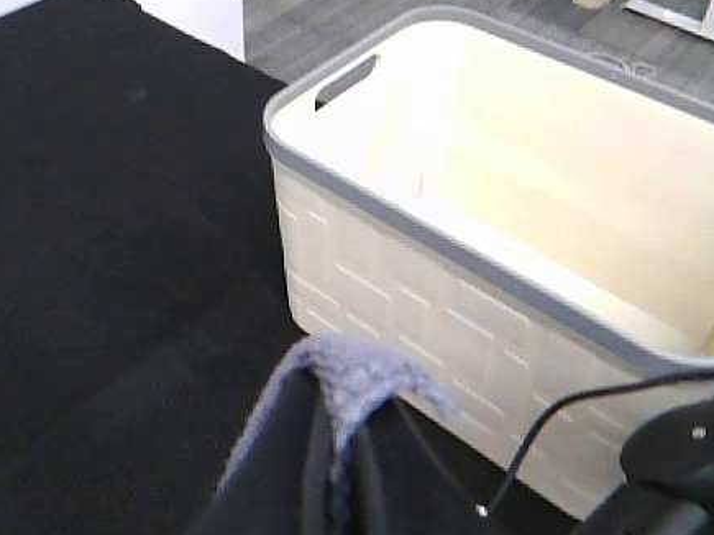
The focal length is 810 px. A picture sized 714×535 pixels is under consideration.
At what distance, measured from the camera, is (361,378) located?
0.112m

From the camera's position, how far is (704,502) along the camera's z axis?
1.290ft

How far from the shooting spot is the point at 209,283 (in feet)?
2.425

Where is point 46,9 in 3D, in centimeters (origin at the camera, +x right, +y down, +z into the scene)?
(-41.3, -34.4, 105.3)

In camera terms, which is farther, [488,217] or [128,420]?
[488,217]

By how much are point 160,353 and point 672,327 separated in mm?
435

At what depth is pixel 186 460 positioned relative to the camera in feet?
2.029

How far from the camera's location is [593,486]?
571mm

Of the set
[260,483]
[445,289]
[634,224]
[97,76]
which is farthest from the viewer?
[97,76]

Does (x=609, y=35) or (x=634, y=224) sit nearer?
(x=634, y=224)

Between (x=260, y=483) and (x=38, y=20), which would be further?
(x=38, y=20)

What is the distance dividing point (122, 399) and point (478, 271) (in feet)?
1.033

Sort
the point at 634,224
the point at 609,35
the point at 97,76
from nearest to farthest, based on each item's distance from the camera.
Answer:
the point at 634,224, the point at 97,76, the point at 609,35

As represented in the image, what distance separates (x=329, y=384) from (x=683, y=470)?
34.0 cm

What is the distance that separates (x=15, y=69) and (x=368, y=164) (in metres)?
0.509

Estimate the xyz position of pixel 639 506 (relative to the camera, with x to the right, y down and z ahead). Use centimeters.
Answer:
(13.5, 11.4, 40.5)

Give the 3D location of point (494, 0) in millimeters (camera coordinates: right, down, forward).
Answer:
(437, -845, 2541)

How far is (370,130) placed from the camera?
2.280 feet

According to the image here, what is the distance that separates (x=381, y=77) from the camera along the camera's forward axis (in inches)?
26.79

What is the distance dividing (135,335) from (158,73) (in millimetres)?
403

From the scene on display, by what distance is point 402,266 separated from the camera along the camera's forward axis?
55.9cm

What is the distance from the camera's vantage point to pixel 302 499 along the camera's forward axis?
0.083 meters

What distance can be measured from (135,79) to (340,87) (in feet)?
1.358
